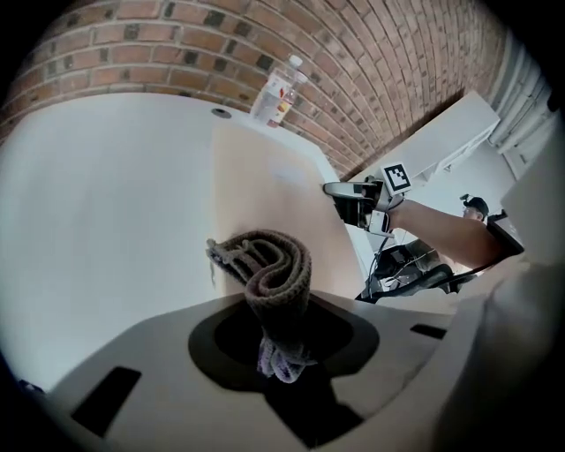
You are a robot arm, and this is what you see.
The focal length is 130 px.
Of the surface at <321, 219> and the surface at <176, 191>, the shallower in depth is the surface at <176, 191>.
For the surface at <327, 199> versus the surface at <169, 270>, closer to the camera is the surface at <169, 270>.
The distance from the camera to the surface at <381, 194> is 22.0 cm.
